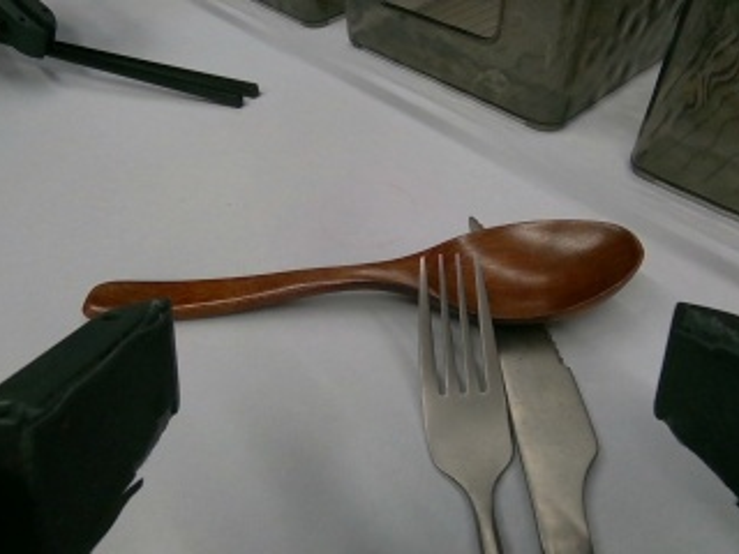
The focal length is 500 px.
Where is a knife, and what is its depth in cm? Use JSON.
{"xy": [550, 416], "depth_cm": 13.8}
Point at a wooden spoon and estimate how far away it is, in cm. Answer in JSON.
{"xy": [557, 264], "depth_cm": 15.1}
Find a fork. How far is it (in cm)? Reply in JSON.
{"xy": [465, 402], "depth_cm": 14.3}
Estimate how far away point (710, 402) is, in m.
0.078
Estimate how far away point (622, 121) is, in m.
0.227
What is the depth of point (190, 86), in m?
0.273
